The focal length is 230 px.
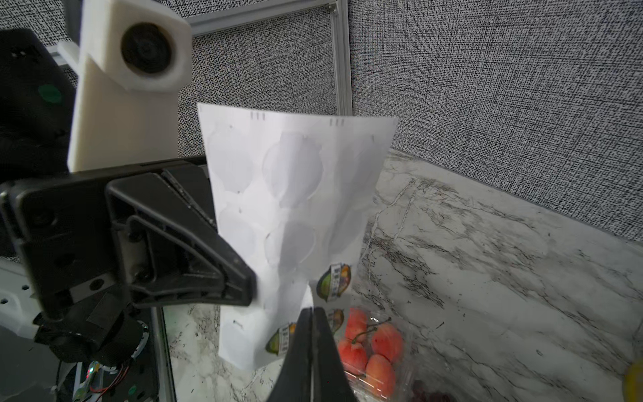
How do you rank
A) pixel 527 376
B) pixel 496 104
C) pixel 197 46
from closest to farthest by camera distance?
pixel 527 376
pixel 496 104
pixel 197 46

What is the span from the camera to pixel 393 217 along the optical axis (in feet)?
1.712

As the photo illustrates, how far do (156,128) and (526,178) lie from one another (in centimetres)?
66.4

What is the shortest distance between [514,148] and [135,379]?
0.820 m

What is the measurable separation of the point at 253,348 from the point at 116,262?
84 mm

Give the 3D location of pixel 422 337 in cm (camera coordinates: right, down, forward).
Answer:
(16.4, 19.9, 33.7)

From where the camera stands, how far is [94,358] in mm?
339

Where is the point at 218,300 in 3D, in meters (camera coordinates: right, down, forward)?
(-0.041, 0.042, 0.097)

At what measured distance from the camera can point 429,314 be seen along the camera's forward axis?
35.9 centimetres

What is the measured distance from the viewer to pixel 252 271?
0.299ft

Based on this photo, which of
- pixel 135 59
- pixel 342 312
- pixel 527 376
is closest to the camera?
pixel 135 59

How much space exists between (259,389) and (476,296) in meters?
0.362

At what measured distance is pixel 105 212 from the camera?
0.353 ft

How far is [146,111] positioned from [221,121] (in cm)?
6.3

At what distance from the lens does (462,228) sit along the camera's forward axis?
46.7 centimetres

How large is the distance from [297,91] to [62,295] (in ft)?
2.489

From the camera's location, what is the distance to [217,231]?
3.87 inches

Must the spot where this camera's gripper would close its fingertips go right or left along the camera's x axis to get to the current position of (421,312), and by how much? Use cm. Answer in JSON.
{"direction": "right", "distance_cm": 17.4}

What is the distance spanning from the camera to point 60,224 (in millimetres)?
96

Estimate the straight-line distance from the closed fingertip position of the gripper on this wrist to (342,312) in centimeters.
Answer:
3.0

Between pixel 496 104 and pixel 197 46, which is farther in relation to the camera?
pixel 197 46

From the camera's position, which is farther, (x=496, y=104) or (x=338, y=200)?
(x=496, y=104)

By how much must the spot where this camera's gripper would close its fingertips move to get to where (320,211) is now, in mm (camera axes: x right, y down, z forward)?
(2, -45, -11)

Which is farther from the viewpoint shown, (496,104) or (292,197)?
(496,104)

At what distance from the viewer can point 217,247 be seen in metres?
0.094

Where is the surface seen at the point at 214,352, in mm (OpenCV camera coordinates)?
(-164, 244, 372)

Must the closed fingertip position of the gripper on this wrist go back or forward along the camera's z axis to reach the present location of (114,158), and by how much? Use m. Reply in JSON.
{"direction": "forward", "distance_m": 0.019}
